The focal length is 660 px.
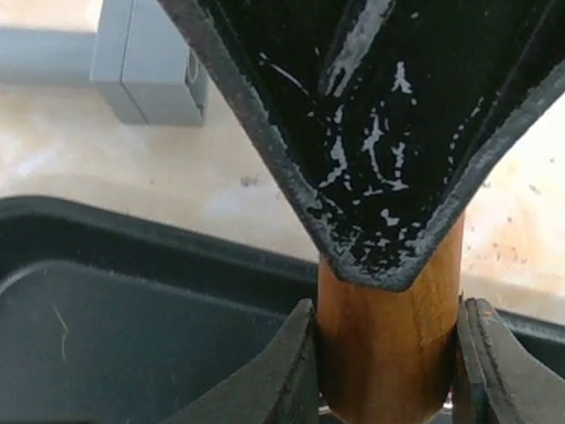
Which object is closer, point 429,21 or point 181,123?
point 429,21

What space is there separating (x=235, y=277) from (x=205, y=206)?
33mm

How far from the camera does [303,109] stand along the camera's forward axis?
0.079 metres

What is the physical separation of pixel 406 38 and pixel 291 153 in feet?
0.066

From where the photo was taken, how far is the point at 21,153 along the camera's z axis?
0.802 ft

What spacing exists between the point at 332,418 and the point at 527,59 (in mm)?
156

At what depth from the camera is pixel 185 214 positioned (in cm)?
23.2

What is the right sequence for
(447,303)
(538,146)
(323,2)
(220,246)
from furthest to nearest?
(538,146), (220,246), (447,303), (323,2)

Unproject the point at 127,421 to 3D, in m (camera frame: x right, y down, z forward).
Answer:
(-0.047, 0.066, 0.213)

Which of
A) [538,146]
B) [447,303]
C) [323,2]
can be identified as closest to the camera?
[323,2]

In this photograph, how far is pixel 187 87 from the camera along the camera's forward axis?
0.215 metres

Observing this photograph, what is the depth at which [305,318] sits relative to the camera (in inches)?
5.12

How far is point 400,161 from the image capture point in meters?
0.084

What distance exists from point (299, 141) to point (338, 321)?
0.162ft

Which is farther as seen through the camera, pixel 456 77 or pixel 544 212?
pixel 544 212

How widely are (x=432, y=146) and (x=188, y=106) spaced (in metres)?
0.155

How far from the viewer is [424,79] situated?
0.076 m

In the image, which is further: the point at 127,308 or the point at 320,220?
the point at 127,308

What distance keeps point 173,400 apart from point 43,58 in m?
0.118

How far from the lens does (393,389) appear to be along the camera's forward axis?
0.121 metres

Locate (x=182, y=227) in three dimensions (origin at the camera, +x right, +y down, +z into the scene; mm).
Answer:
(-30, 5, 209)

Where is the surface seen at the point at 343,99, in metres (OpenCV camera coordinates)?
(0.007, -0.013, 0.078)

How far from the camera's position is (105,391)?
0.217 metres
